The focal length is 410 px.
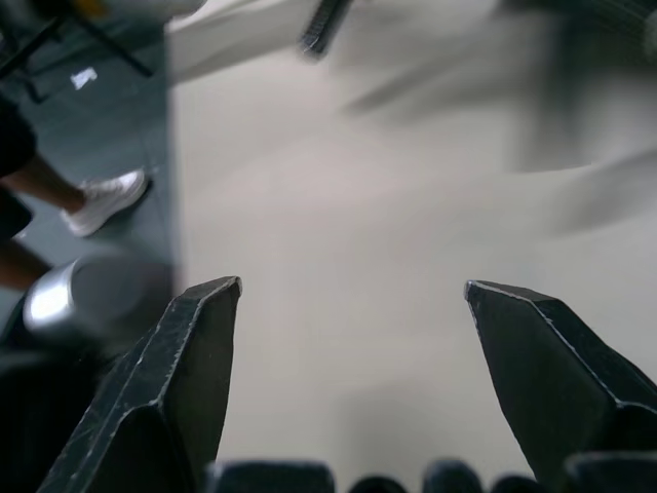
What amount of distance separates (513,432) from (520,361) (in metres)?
0.01

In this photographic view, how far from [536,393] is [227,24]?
0.33 metres

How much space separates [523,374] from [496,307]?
0.62 inches

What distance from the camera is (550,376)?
0.07 meters

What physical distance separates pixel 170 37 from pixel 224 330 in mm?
314

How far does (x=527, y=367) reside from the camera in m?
0.08

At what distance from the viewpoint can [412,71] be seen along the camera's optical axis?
0.751 feet

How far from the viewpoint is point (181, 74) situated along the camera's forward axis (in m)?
0.29

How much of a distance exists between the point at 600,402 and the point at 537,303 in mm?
20

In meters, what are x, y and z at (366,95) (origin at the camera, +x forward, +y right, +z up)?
(0.229, 0.023, 0.086)

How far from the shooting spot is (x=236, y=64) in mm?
280

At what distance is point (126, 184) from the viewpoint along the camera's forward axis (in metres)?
1.10

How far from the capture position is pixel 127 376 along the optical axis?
0.06 meters

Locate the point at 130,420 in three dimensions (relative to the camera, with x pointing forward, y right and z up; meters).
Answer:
(0.055, -0.027, -0.024)

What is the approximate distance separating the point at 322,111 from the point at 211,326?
0.18 metres

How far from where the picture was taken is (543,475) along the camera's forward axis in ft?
0.23

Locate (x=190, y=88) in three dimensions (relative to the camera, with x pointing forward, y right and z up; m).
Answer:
(0.280, -0.094, 0.110)

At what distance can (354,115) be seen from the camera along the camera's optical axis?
225mm
